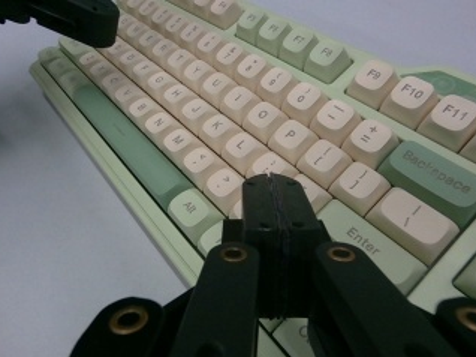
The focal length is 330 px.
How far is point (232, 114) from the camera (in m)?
0.168
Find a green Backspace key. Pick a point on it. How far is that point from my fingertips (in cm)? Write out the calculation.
Where the fingertips would meet: at (266, 198), depth ≈ 11.2 cm
Green Backspace key: at (440, 180), depth ≈ 11.9 cm
Forward = object depth − fingertip depth = 11.9 − 11.2 = 0.7 cm
Right of the fingertips ≈ 6.5 cm
Down from the fingertips ≈ -0.6 cm
Distance = √(forward² + right² + down²) = √(0.7² + 6.5² + (-0.6)²) = 6.6 cm
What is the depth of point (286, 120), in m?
0.156
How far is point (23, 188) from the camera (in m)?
0.212
